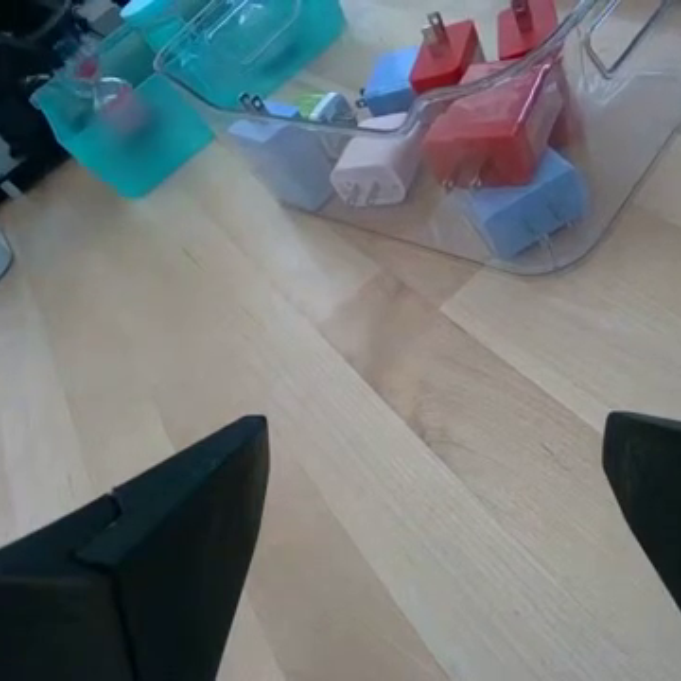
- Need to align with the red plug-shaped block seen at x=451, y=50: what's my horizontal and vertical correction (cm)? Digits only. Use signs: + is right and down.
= [2.1, -8.2]
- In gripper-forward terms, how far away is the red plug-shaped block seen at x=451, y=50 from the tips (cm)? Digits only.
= 24.0
